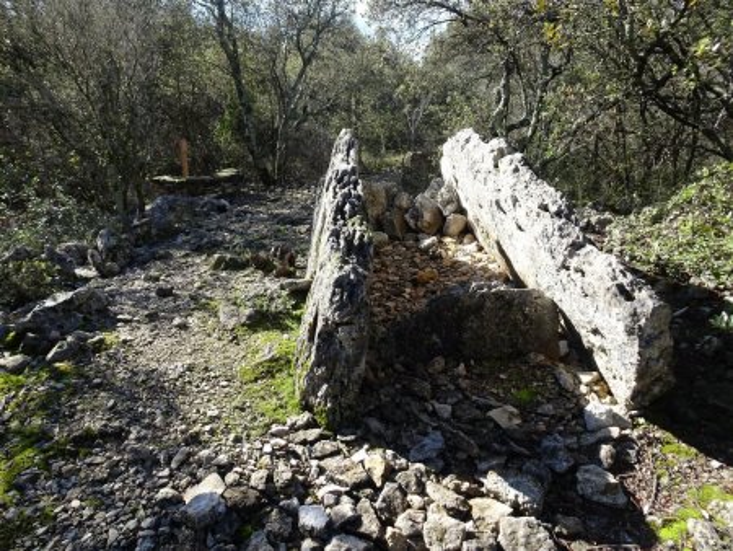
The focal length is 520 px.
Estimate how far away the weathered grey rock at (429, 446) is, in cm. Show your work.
Opposite edges: (440, 432), (411, 461)
True size ≈ 25.2 cm
Apparent size = √((440 − 411)² + (461 − 432)²) = 41 px
Depth = focal length × true size / apparent size = 520 × 25.2 / 41 = 319.6 cm
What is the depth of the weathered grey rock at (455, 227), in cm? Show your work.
Opposite edges: (443, 226), (467, 226)
True size ≈ 27.9 cm
Apparent size = 467 − 443 = 24 px
Depth = focal length × true size / apparent size = 520 × 27.9 / 24 = 604.5 cm
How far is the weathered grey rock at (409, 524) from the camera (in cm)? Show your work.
Opposite edges: (394, 522), (424, 522)
True size ≈ 15.4 cm
Apparent size = 424 − 394 = 30 px
Depth = focal length × true size / apparent size = 520 × 15.4 / 30 = 266.9 cm
